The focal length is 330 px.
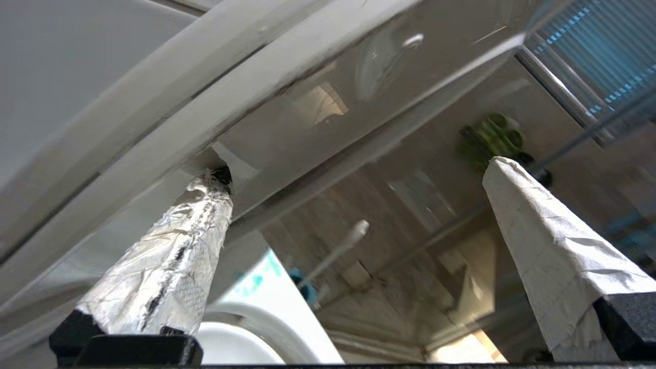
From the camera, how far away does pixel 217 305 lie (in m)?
0.455

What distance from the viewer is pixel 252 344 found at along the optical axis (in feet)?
1.674
